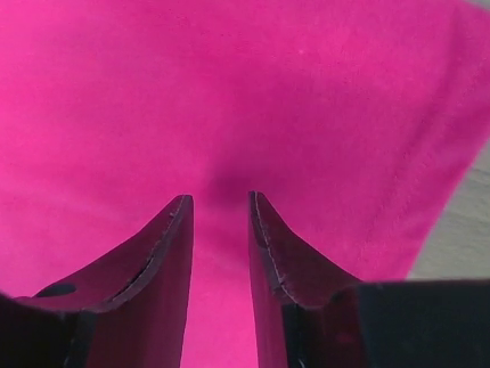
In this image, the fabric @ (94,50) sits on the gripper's left.
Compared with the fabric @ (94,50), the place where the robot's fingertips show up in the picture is lower.
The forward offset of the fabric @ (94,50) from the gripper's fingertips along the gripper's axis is 0.046 meters.
